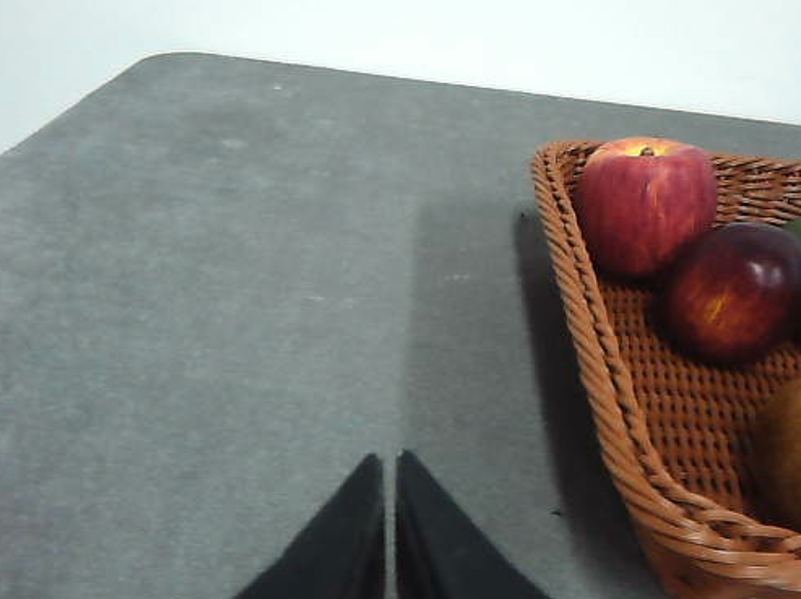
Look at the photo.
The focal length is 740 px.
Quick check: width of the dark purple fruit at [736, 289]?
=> 6.7 cm.
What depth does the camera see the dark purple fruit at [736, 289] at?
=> 31.2 cm.
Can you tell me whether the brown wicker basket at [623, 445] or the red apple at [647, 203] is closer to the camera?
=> The brown wicker basket.
